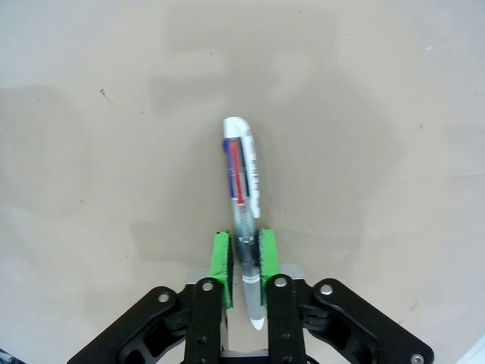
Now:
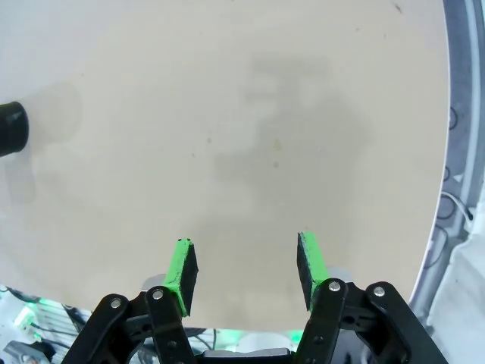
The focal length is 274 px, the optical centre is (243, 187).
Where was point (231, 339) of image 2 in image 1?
out of view
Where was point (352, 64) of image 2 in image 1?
out of view
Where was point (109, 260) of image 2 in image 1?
out of view
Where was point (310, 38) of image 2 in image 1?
out of view
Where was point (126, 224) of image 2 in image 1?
hidden
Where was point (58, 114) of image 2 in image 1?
[37, 162]
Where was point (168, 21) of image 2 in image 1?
[381, 65]
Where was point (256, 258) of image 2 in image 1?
out of view
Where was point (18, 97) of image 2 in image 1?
out of view
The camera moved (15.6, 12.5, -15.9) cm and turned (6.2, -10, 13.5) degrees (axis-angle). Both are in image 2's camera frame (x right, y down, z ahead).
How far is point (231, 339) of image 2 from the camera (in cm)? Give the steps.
Match in image 1: out of view, so can't triangulate
Depth: about 57.3 cm
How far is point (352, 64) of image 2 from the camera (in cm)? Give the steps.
Match in image 1: out of view, so can't triangulate
Depth: about 26.8 cm
